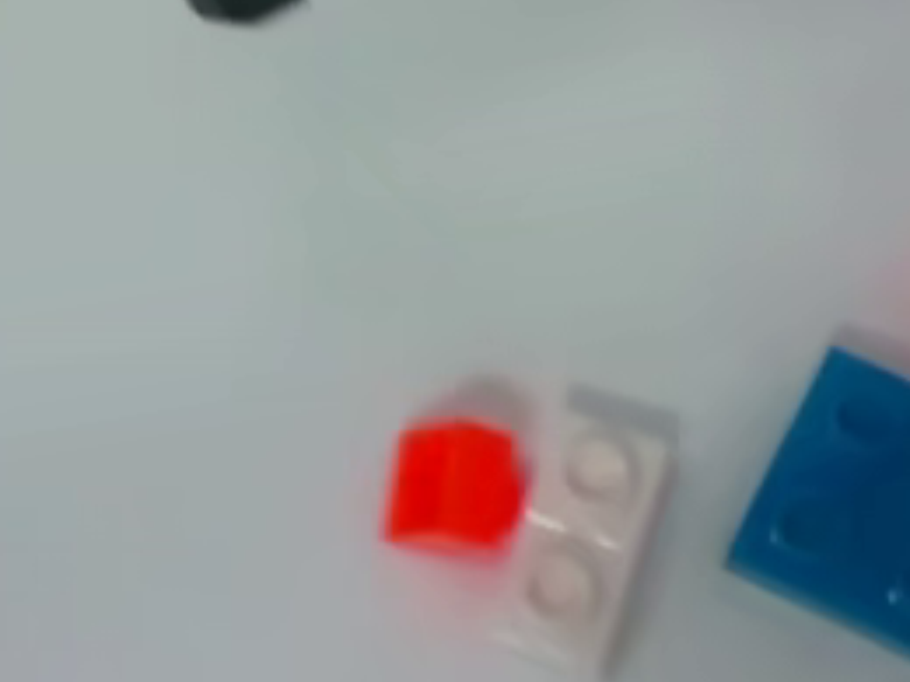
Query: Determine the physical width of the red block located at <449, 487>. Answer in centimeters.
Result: 1.8 cm
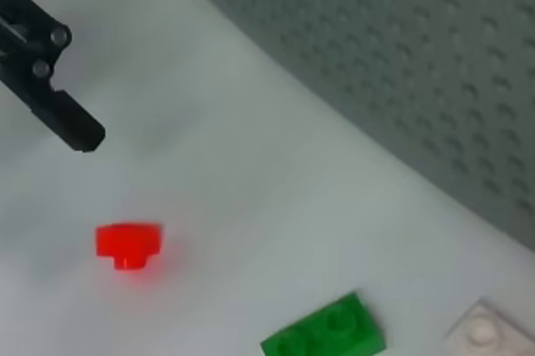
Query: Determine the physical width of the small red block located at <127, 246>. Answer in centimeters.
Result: 1.5 cm
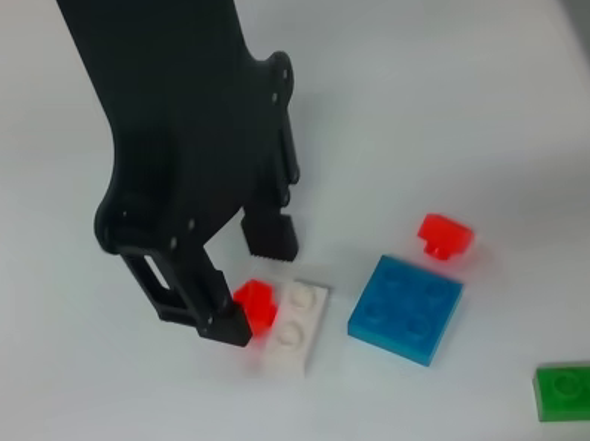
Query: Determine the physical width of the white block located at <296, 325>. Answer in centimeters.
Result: 1.5 cm
